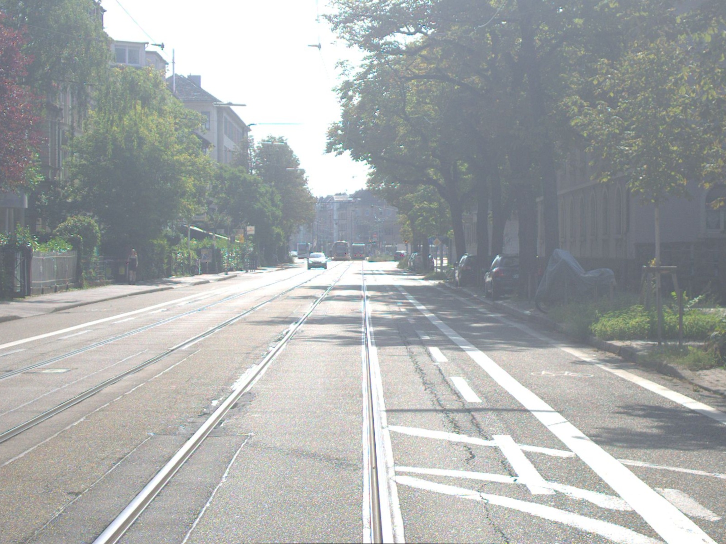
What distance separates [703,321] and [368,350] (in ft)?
18.8

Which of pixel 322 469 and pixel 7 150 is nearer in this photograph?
pixel 322 469

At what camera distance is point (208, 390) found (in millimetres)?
17203

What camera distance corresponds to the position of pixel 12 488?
10.0 m

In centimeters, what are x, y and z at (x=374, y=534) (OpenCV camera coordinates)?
(6, 141, 838)

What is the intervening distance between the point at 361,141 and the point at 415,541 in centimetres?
7036

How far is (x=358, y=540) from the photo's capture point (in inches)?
325

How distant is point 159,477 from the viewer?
10.7m

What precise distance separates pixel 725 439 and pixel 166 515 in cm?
585

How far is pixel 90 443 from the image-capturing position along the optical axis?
12.5 metres

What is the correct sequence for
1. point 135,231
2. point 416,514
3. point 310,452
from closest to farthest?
point 416,514
point 310,452
point 135,231

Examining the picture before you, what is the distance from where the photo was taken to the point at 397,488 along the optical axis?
32.2 feet

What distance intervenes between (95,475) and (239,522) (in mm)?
2169

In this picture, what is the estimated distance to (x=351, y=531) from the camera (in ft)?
28.1

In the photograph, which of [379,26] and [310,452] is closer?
[310,452]

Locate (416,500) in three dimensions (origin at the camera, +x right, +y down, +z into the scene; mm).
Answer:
(337, 1416, 9708)

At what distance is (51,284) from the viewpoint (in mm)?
52450

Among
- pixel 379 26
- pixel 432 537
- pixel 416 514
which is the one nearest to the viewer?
pixel 432 537

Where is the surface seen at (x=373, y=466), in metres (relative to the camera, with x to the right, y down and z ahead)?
(0.08, 1.40, 11.30)

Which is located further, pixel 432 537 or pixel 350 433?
pixel 350 433

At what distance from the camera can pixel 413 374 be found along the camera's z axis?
64.8 feet

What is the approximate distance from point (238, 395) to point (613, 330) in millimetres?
10748

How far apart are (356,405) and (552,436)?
3.20 m
